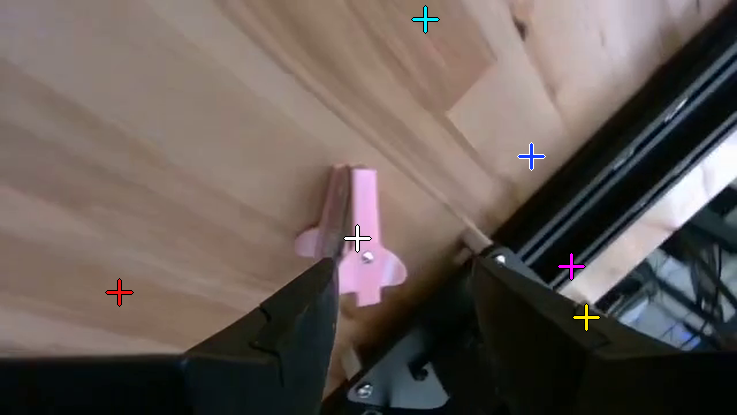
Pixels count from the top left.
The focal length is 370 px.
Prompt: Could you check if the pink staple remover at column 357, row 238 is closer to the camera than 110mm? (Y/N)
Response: N

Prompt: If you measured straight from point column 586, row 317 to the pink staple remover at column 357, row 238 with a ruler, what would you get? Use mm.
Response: 91mm

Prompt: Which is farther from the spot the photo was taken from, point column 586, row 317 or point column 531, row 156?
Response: point column 531, row 156

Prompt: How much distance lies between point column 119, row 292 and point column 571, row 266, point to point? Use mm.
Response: 261mm

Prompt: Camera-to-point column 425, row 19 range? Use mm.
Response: 144mm

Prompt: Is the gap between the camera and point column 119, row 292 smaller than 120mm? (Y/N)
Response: N

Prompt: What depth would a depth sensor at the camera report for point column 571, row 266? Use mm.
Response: 253mm

